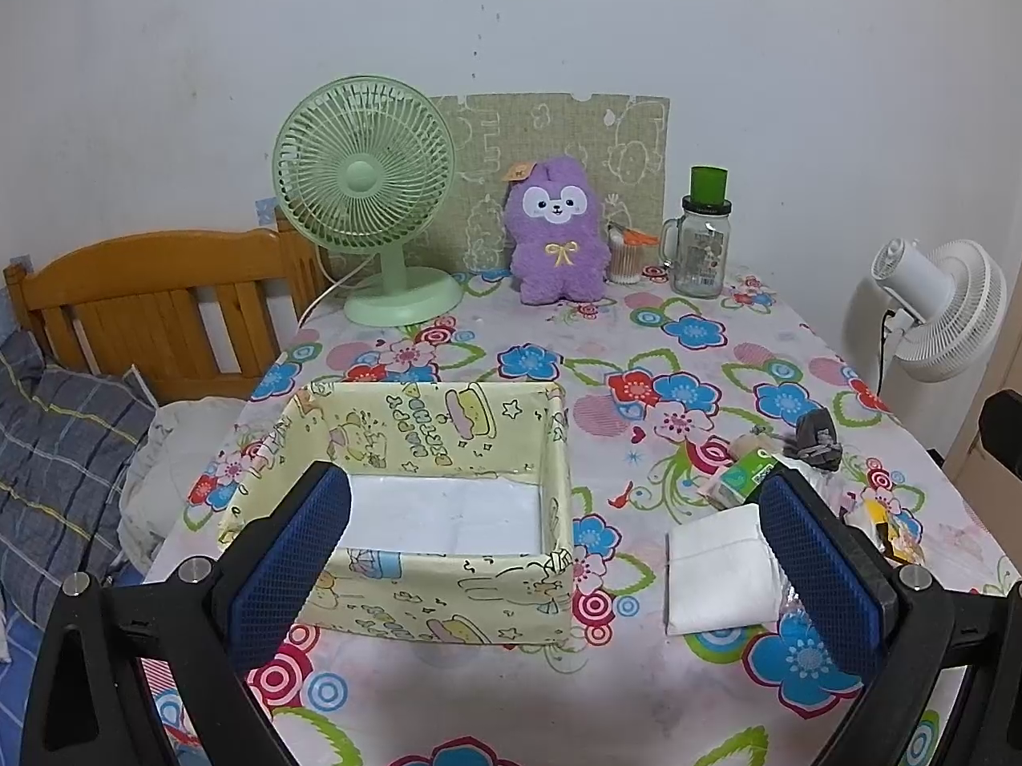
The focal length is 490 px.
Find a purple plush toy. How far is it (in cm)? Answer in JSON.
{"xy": [555, 234], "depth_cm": 67.3}
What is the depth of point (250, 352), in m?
0.81
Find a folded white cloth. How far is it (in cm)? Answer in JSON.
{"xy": [721, 566], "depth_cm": 27.7}
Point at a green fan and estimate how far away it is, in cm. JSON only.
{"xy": [373, 198], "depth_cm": 52.0}
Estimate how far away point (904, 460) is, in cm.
38.0
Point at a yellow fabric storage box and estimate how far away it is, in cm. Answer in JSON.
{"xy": [437, 422], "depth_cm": 35.3}
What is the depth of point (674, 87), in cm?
70.2
